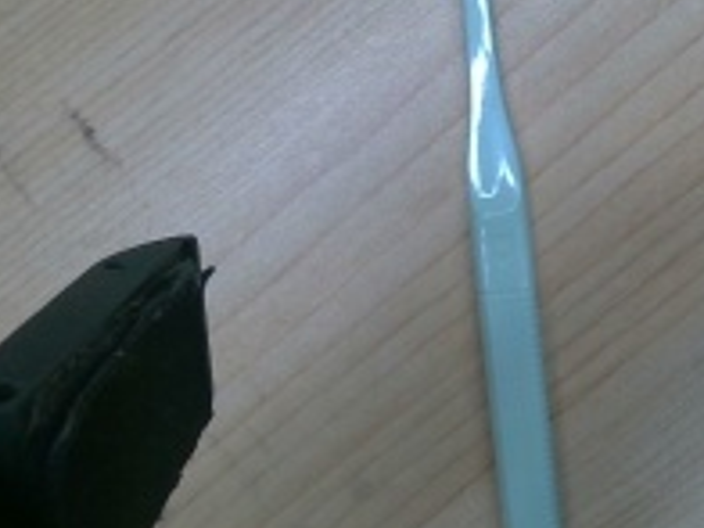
> From where this photo was taken, how far away is the point at (44, 447), in cm? Answer in JSON.
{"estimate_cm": 6.8}
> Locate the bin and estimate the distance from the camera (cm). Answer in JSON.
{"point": null, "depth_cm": null}
> Point to the toothbrush, then give the depth in cm. Answer in JSON.
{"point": [497, 213], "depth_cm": 16.5}
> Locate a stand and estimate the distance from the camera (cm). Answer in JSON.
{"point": null, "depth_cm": null}
